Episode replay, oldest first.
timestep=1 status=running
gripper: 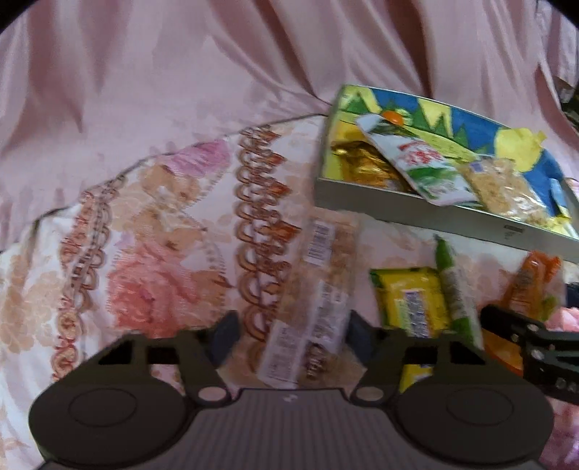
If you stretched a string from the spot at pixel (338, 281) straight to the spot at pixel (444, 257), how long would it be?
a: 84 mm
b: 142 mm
a
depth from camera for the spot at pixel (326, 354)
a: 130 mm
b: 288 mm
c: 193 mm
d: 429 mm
a
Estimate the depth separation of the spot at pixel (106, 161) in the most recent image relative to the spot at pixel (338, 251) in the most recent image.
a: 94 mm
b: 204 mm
a
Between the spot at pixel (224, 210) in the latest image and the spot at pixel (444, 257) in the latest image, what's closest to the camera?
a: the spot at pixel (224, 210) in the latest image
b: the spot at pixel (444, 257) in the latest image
b
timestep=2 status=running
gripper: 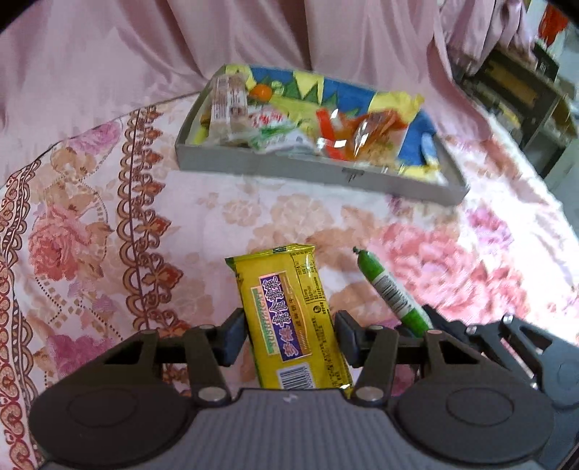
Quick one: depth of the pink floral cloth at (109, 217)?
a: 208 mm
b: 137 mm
a
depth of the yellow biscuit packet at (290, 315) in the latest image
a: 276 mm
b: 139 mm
b
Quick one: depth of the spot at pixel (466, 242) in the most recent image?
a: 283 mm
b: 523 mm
a
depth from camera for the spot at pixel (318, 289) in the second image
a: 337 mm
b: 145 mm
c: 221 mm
b
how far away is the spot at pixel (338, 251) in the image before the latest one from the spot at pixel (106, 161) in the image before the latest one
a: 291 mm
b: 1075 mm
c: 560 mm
a
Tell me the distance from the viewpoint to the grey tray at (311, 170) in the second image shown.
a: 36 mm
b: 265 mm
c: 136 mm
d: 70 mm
b
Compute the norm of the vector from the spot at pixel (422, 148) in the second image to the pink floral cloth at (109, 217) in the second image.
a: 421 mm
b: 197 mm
a
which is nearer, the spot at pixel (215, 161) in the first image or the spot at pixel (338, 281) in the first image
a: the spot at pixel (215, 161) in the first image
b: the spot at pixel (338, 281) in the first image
b
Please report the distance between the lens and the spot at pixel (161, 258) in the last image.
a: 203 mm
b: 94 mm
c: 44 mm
a
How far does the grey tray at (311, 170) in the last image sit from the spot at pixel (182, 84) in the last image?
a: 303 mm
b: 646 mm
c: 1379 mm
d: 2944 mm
a
